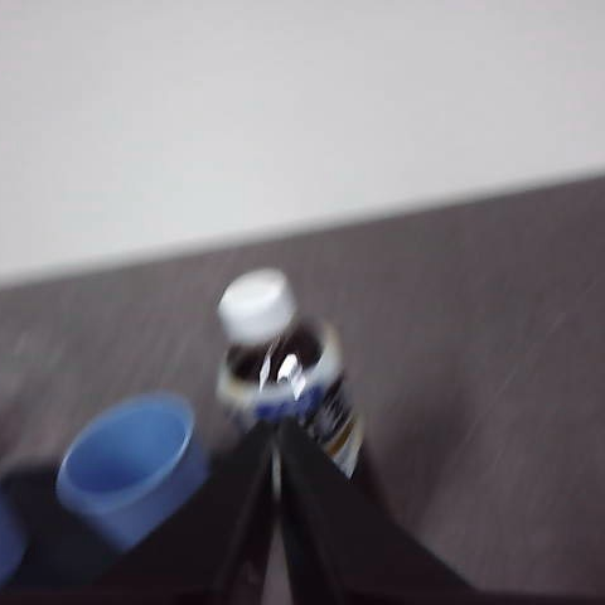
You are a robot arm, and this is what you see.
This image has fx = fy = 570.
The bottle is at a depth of 0.25 metres.
